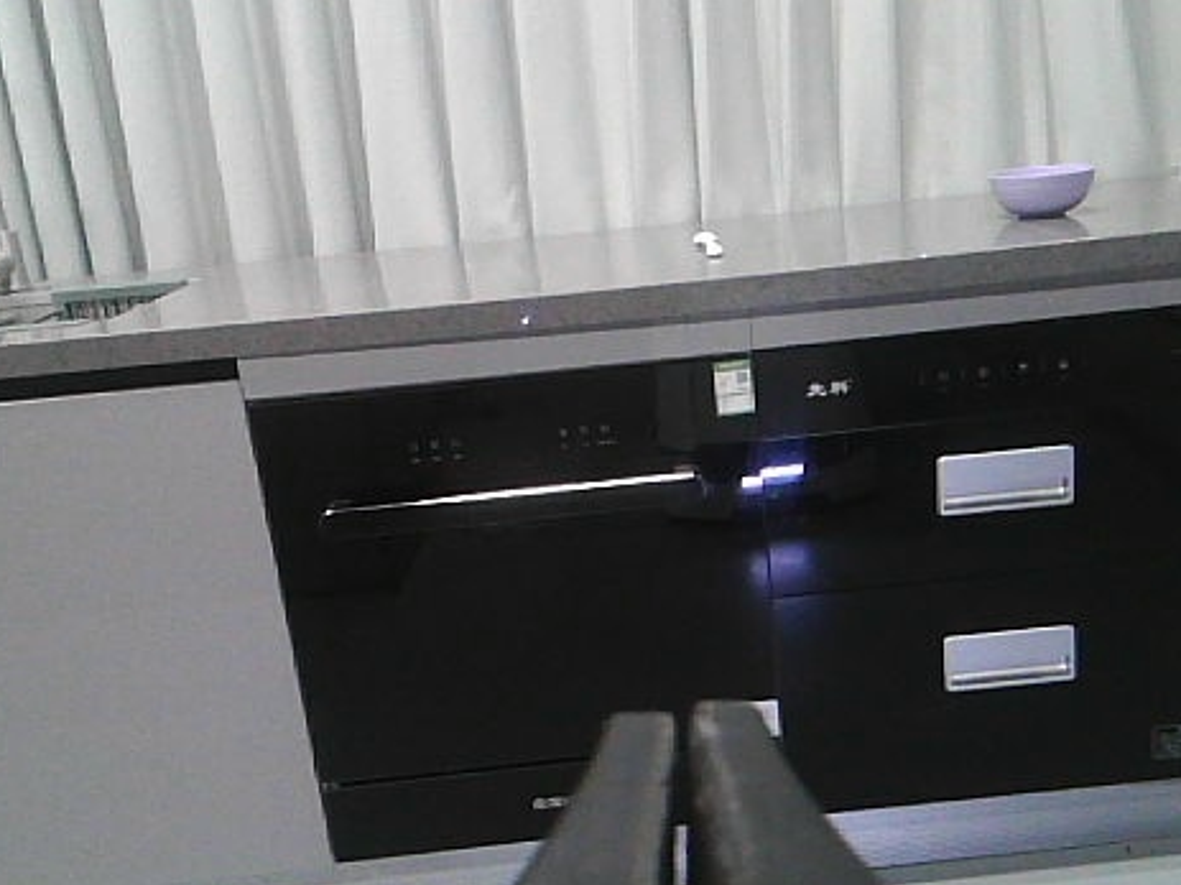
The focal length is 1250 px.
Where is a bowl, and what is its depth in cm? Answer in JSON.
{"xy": [1049, 190], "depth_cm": 157.4}
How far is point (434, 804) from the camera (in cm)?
159.8
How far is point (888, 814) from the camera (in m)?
1.638
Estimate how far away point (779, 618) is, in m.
1.545
